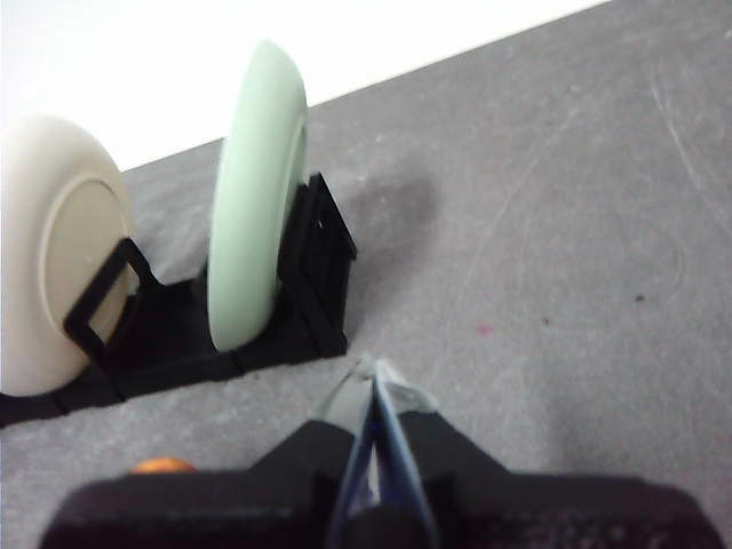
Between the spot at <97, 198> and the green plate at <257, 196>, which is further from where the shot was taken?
the spot at <97, 198>

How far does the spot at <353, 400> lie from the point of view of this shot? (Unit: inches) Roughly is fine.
approx. 4 in

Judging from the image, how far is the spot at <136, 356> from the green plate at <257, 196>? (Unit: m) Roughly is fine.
approx. 0.23 m

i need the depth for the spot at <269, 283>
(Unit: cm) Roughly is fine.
approx. 29 cm

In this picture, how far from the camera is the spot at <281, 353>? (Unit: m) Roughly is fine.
approx. 0.35 m

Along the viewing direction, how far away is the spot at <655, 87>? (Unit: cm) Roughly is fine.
approx. 47 cm

